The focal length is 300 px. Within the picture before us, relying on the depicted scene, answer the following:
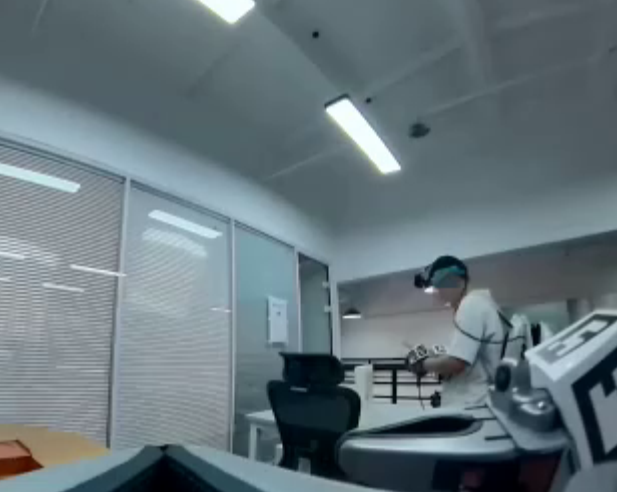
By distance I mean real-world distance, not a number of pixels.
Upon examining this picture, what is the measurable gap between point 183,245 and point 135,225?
1.445ft

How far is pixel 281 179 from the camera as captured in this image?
3882mm

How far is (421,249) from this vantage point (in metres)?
4.231

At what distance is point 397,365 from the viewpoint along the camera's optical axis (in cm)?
404.8

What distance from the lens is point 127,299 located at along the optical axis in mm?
1662

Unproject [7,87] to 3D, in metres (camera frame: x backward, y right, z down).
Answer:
(-1.230, -1.755, -1.182)

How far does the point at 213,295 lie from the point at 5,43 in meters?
2.544

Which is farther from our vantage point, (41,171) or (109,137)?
(109,137)

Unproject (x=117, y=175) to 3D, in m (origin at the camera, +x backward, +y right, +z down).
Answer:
(-1.817, -1.265, -0.553)

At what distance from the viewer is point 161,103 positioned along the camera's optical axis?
2.431 m

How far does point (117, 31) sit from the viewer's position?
6.252 ft

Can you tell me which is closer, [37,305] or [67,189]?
[37,305]

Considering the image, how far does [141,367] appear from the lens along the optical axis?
1618 millimetres

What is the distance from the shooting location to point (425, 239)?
4.256 m

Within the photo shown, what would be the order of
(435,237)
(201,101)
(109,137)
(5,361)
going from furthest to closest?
(435,237) > (201,101) > (109,137) > (5,361)

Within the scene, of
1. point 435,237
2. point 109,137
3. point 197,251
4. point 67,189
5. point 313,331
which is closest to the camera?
point 67,189

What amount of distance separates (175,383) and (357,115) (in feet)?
7.991

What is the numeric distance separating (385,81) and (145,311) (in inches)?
122.51

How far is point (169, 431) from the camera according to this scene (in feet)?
5.470

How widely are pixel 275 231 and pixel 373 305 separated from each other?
242.9 centimetres

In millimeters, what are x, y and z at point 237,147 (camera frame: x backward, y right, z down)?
(-3243, -706, -1088)

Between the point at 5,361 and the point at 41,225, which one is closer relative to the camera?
the point at 5,361

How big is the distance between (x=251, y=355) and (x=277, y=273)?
0.985m
